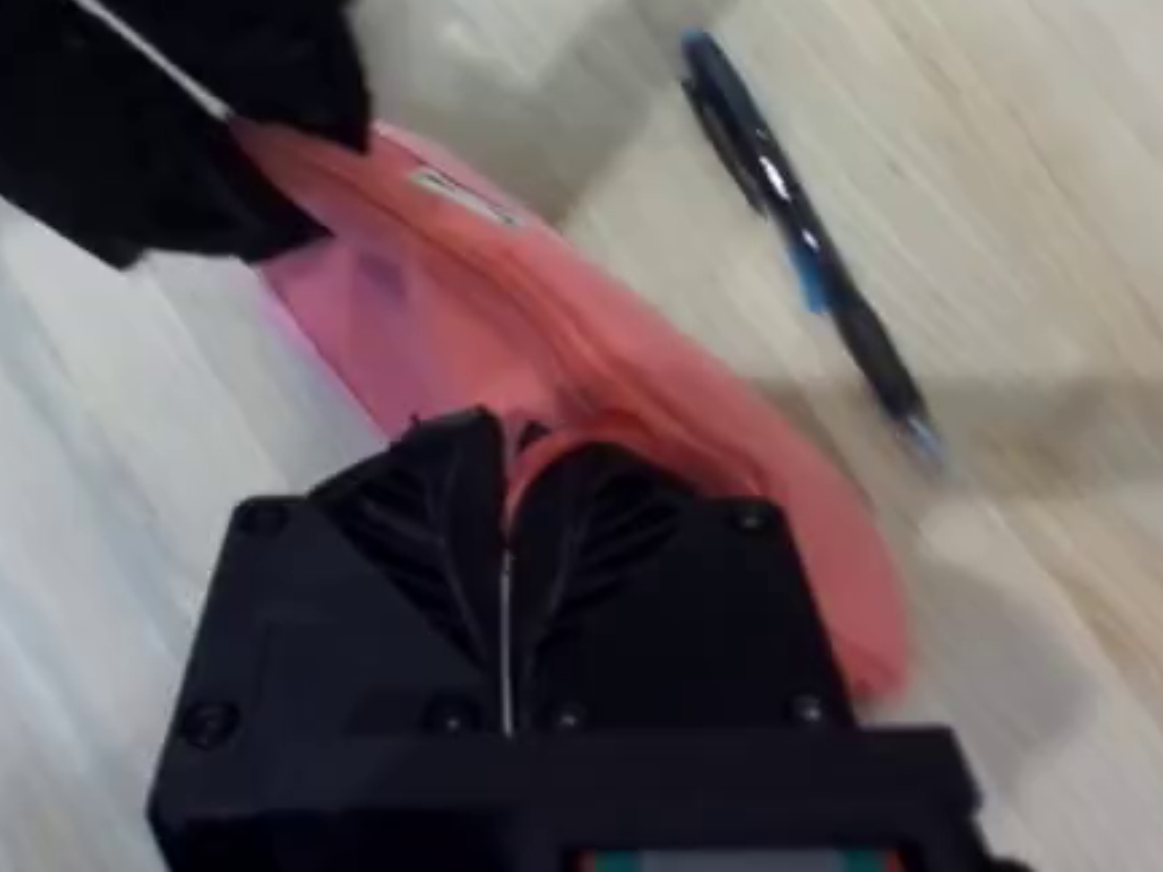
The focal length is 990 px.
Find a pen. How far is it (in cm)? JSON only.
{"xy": [736, 127], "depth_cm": 29.7}
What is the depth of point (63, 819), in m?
0.346
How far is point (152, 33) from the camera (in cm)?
20.9
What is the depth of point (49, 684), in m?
0.348
